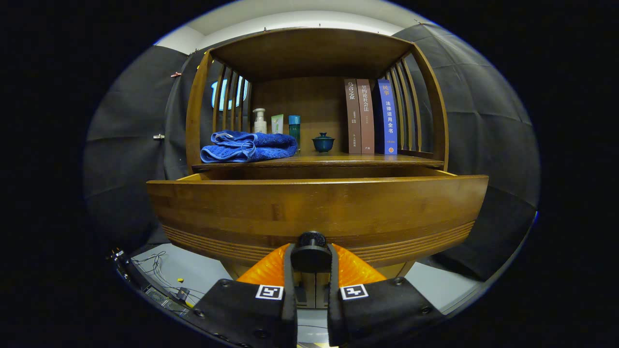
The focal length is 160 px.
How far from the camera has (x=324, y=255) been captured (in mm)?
107

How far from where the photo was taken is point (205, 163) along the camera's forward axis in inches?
11.20

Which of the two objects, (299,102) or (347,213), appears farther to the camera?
(299,102)

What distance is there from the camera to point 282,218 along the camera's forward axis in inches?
5.55

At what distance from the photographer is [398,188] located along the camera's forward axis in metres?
0.133

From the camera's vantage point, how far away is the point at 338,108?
53.8 centimetres

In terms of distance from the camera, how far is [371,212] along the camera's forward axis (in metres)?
0.138

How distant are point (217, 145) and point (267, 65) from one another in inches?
14.62

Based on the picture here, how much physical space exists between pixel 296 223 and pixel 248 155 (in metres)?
0.161

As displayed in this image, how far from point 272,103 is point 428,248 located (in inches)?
26.45

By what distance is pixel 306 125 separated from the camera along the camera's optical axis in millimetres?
561

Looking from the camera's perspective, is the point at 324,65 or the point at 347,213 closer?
the point at 347,213

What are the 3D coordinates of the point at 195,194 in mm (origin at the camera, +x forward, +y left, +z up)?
(140, 130, -17)

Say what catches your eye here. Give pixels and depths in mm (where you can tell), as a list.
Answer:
- brown wooden drawer (316,212): 139 mm
- white pump bottle (260,121): 471 mm
- small dark lidded cup (323,143): 468 mm
- tabletop (368,159): 257 mm
- slatted wooden cabinet (314,53)
- folded blue towel (249,146)

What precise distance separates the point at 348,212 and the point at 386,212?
0.037 m

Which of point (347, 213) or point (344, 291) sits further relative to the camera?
point (347, 213)

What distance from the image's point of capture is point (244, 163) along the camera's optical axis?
0.835 feet

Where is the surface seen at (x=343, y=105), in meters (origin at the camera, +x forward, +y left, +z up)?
(0.533, -0.113, 0.329)
